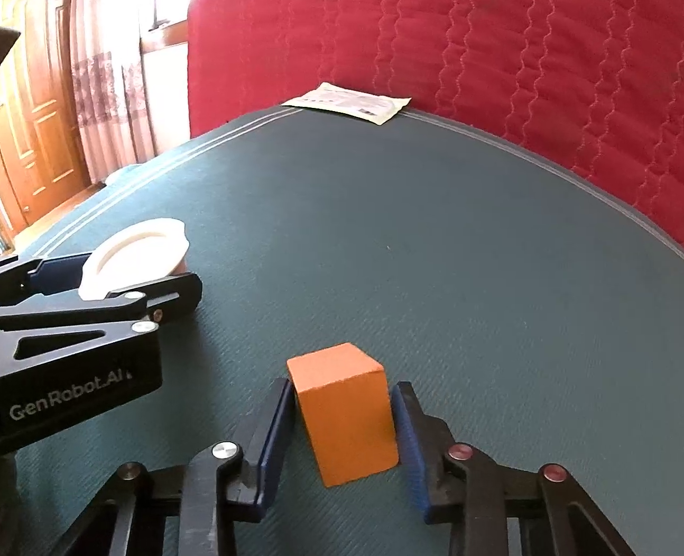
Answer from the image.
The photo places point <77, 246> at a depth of 19 cm.
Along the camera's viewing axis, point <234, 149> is 29 cm out.
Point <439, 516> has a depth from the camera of 6 cm.
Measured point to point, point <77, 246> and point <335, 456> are 24 cm apart.
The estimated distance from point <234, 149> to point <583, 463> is 35 cm.
